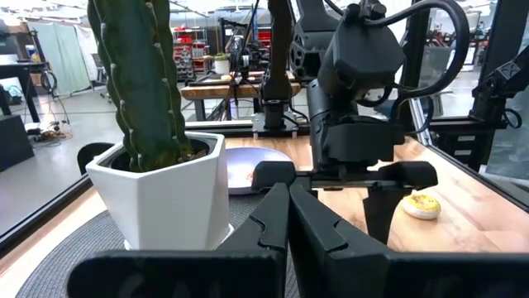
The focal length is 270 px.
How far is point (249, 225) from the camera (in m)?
0.069
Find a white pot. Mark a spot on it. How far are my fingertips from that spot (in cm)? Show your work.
Where the fingertips would meet: pixel (291, 198), depth ≈ 11.0 cm
White pot: pixel (166, 203), depth ≈ 25.0 cm
Ahead = object depth - fingertip depth = 25.0 - 11.0 = 14.0 cm
Right of the fingertips ≈ -10.4 cm
Down from the fingertips ≈ 2.9 cm
Straight-line distance = sqrt(ahead^2 + right^2 + down^2) = sqrt(14.0^2 + (-10.4)^2 + 2.9^2) = 17.7 cm
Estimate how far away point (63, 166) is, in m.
2.392
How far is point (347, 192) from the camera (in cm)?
44.6
